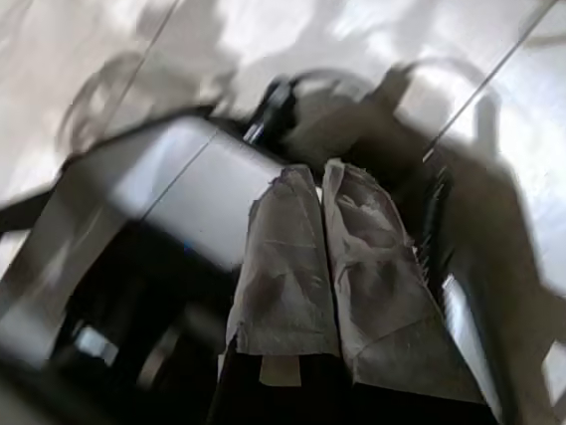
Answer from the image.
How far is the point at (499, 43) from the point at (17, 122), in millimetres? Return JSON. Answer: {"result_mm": 627}
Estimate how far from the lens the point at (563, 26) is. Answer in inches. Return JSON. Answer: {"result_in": 22.6}
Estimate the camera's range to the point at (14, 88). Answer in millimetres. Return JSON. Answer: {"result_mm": 869}
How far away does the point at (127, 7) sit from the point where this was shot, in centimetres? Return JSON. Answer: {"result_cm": 76.5}
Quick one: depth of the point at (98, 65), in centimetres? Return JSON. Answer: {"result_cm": 80.0}
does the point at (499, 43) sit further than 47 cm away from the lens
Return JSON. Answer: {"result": true}
